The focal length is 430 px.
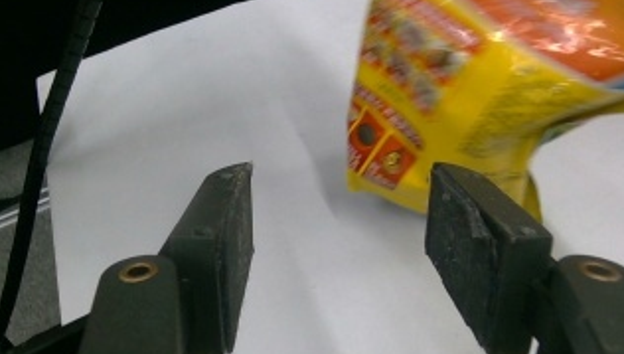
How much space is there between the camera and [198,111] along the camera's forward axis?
0.985 feet

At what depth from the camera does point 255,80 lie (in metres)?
0.314

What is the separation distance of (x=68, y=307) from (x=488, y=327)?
0.214 meters

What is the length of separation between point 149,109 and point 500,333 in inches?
11.26

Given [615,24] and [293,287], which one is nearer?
[615,24]

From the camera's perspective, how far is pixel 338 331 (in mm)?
192

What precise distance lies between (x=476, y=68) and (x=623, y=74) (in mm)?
40

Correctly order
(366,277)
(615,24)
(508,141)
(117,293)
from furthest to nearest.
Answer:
(366,277)
(508,141)
(615,24)
(117,293)

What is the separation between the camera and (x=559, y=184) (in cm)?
22.4

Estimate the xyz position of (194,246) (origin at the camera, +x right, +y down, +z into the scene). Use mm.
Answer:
(-20, 12, 72)

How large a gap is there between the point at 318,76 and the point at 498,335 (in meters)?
0.251

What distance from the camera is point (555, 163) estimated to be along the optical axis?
23.3cm

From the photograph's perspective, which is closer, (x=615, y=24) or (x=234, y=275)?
(x=234, y=275)

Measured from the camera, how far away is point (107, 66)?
34.7cm

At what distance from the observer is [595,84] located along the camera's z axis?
12.5 cm

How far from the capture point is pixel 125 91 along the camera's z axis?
32.4cm

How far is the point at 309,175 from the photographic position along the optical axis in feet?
0.823

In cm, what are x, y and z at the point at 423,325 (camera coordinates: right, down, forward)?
(4.9, 6.5, 18.8)

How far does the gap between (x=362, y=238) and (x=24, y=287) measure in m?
1.072

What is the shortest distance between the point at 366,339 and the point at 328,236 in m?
0.056

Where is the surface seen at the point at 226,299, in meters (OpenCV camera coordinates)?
(-0.015, 0.022, 0.076)

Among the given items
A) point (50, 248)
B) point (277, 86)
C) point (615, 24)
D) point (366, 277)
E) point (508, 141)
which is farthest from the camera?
point (50, 248)

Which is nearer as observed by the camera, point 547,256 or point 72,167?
point 547,256
